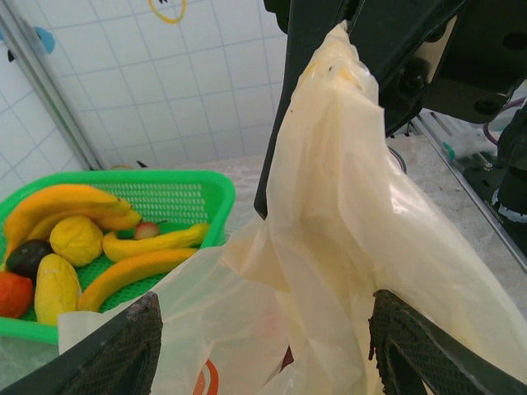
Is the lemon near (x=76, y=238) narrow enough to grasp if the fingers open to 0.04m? No
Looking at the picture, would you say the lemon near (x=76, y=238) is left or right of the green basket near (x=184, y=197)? Left
